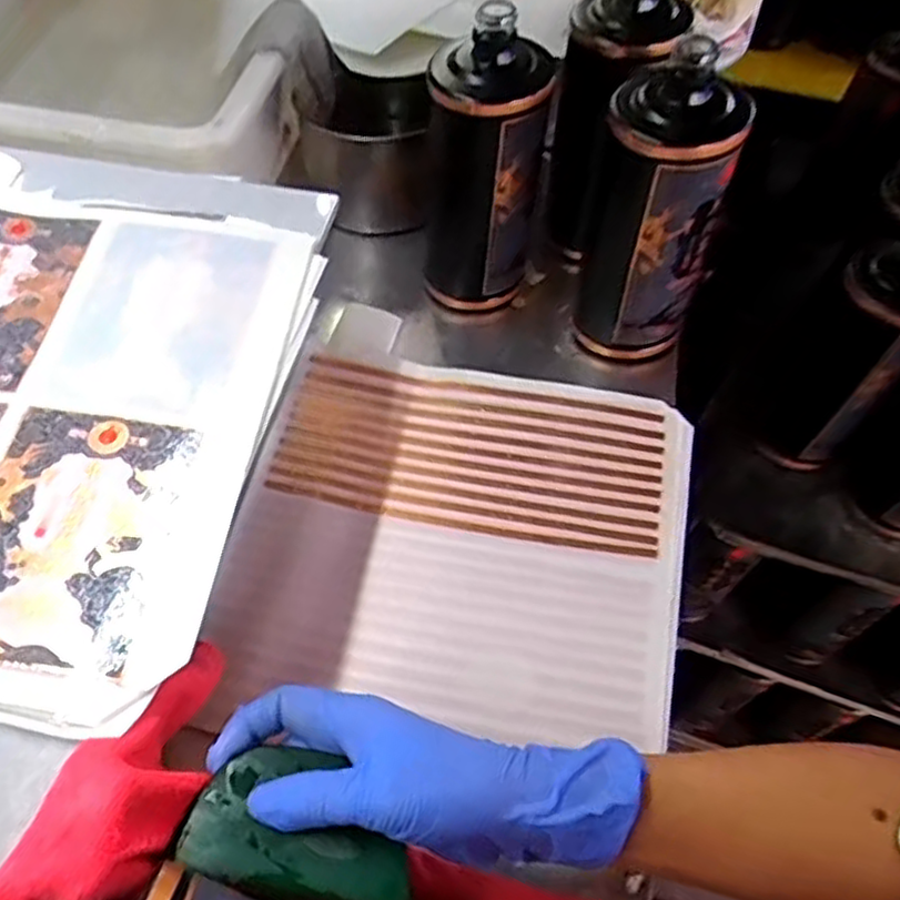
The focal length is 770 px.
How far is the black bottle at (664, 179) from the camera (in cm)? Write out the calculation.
Opposite edges: (709, 36), (602, 358)
True size ≈ 22.4 cm
Size in the image = √((709 − 602)² + (358 − 36)²) = 339 px
Distance from the camera = focal length × true size ÷ size in the image = 770 × 22.4 ÷ 339 = 50.9 cm
